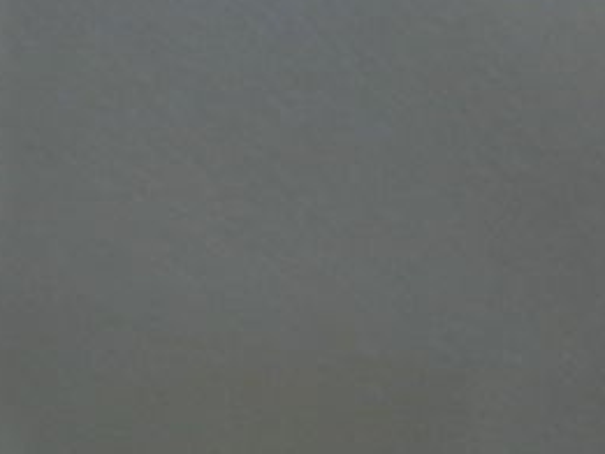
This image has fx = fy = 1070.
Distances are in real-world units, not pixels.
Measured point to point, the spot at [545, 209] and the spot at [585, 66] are 0.032 m apart.
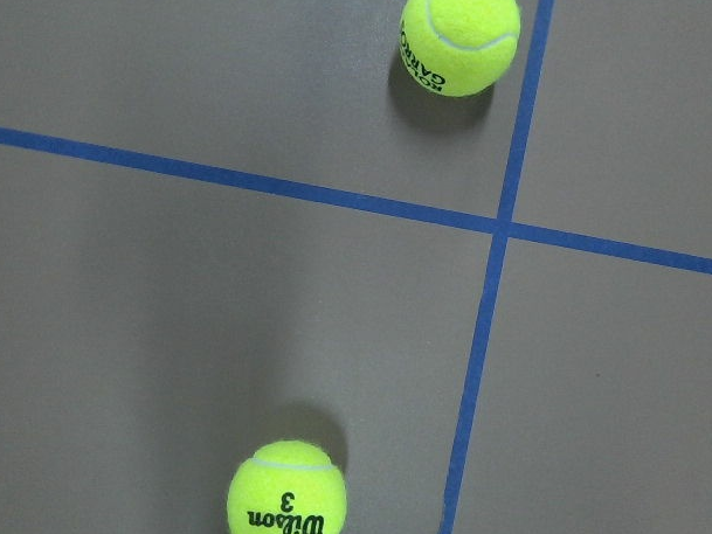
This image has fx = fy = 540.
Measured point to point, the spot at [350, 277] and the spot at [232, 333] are 0.084 m apart.
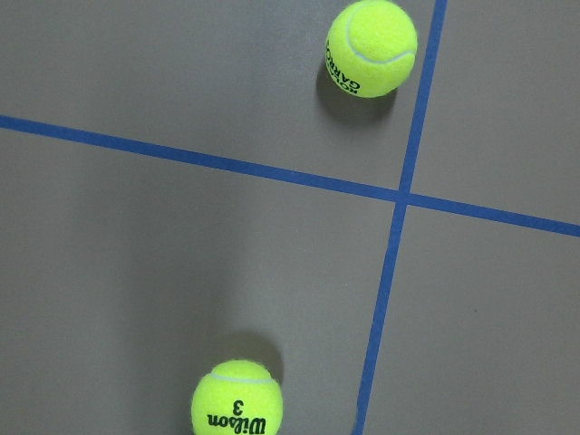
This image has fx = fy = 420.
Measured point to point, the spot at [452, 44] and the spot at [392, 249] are 0.181 m apart.
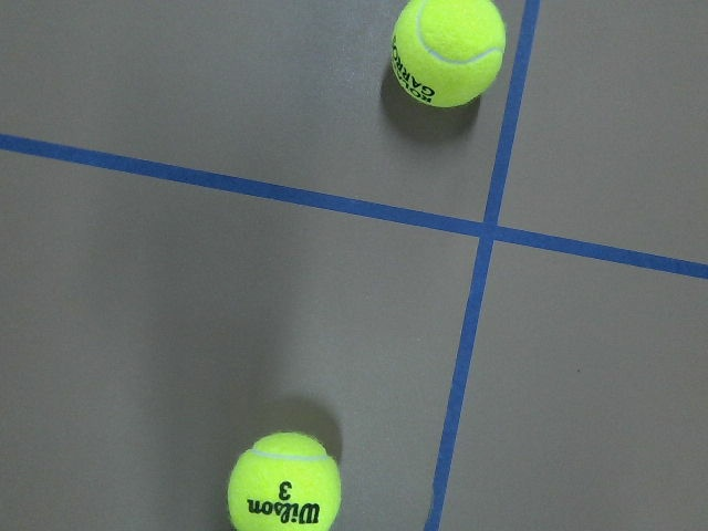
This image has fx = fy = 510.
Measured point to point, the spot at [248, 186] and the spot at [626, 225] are 0.262 m apart.
